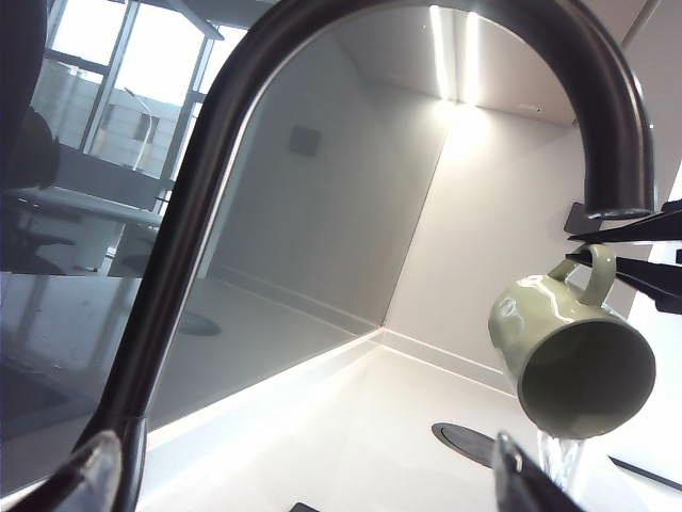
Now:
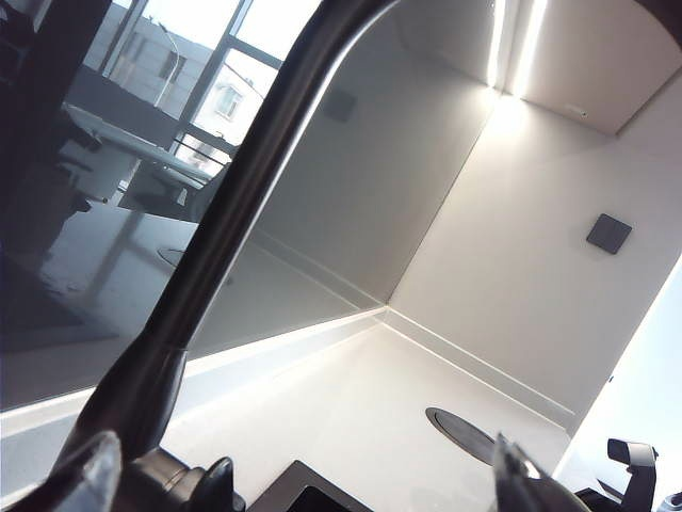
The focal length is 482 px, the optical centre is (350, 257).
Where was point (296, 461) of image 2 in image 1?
[298, 503]
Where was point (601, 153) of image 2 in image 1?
[563, 144]
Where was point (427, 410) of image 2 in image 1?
[433, 426]
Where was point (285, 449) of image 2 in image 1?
[286, 494]
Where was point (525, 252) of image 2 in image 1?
[508, 251]
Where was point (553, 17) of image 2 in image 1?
[489, 25]
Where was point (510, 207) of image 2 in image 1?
[486, 210]
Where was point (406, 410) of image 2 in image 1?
[413, 431]
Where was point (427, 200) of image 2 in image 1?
[402, 217]
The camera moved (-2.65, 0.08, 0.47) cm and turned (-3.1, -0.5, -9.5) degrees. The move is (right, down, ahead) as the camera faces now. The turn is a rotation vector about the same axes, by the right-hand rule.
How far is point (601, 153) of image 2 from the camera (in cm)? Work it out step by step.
Same point in image 1: (563, 144)
Lens distortion: small
With the camera's turn undone = (563, 144) rotated by (3.1, 0.5, 9.5) degrees = (589, 154)
Shift in x = 589 - 601 = -12 px
Pixels from centre = 589 - 350 = 239 px
Depth = (focal length * move right - pixels from centre * move ahead) / shift = (482 * (-2.65) - 239 * 0.47) / (-12) = (-1277.3 - 112.33) / (-12) = -1389.63 / (-12) = 115.8 cm
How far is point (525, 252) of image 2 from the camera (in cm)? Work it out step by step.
Same point in image 1: (508, 251)
Lens distortion: small
With the camera's turn undone = (508, 251) rotated by (3.1, 0.5, 9.5) degrees = (514, 252)
Shift in x = 514 - 525 = -11 px
Pixels from centre = 514 - 350 = 164 px
Depth = (focal length * move right - pixels from centre * move ahead) / shift = (482 * (-2.65) - 164 * 0.47) / (-11) = (-1277.3 - 77.08) / (-11) = -1354.38 / (-11) = 123.1 cm
